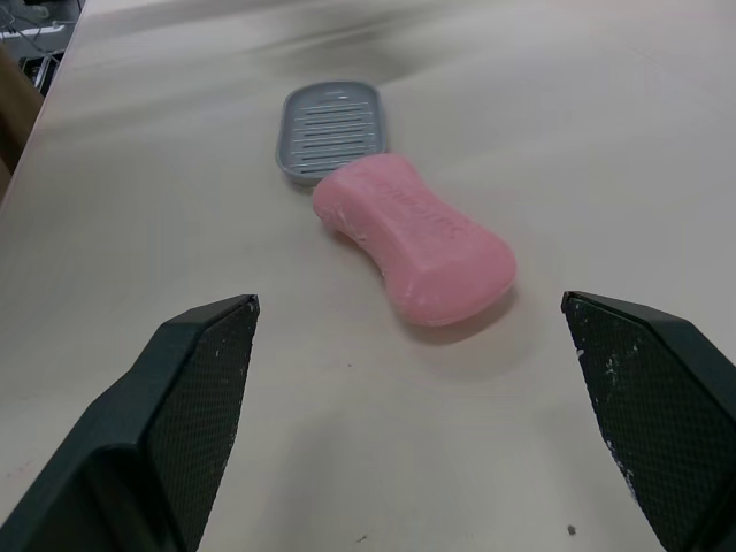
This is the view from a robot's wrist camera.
If you stretched a string from the surface at column 334, row 246 straight to the surface at column 492, row 300, how long would it be in cm? Round it. Leave out the unit.
7
Camera distance of the surface at column 393, row 527 in cm? Round it. Leave out the unit.
12
So how far away from us is the surface at column 367, row 399 in this picture in cm? Round it. Leave out the unit.
14
how far away is the surface at column 626, row 443 from the surface at column 367, row 399
[cm] Round it. Leave out the unit.
8
